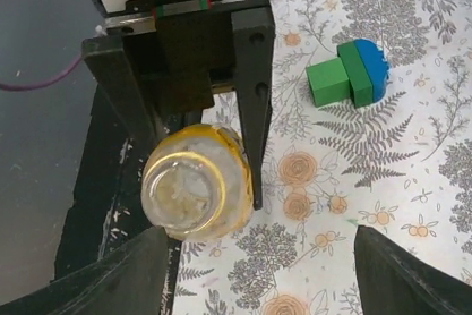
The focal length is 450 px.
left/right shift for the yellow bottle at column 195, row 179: Left 26 mm
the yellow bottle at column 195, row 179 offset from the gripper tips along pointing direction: 29 mm
